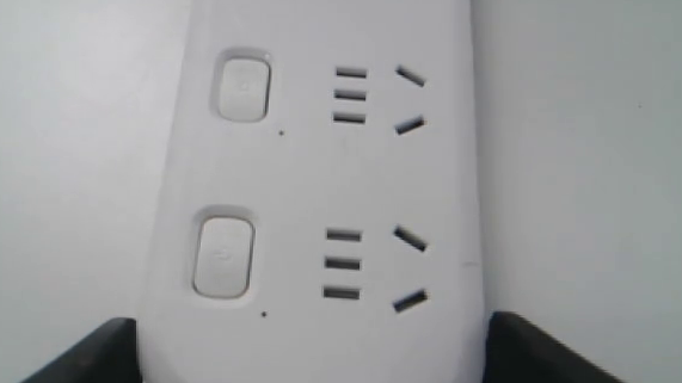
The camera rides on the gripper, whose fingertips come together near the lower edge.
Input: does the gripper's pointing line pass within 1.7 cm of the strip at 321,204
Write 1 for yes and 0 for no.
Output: 0
